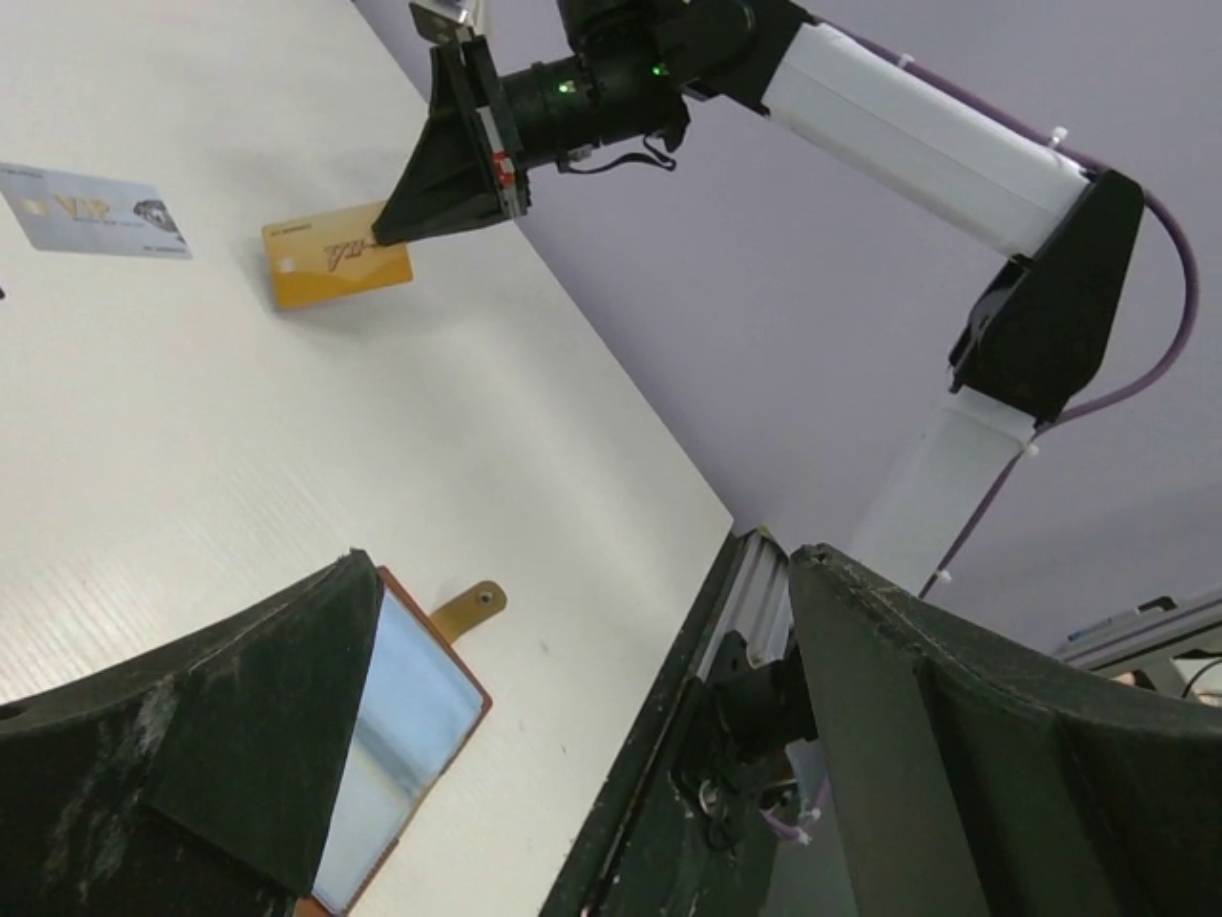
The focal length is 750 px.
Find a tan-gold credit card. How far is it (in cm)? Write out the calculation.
Position in the image: (325, 256)
Edge pixels: (326, 213), (346, 294)
Apparent span = √((346 − 326)² + (294 − 213)²) = 83 px
True span ≈ 5.2 cm
Depth = focal length × true span ÷ apparent span = 750 × 5.2 ÷ 83 = 47.0 cm
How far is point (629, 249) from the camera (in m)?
0.821
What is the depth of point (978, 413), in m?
0.447
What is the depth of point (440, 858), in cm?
36.2
